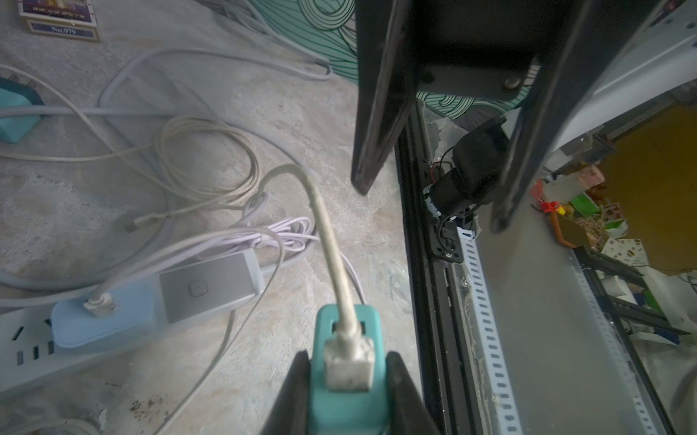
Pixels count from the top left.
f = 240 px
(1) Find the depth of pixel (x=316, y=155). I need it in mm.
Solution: 370 millimeters.
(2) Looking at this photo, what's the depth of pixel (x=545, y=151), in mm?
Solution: 83 millimeters.
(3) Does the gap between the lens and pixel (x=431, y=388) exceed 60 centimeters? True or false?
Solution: False.
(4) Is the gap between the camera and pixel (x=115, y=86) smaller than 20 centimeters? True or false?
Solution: False.
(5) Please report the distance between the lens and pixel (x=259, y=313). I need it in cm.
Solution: 24.4 centimeters.
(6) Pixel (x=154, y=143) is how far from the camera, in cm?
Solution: 27.0 centimeters.
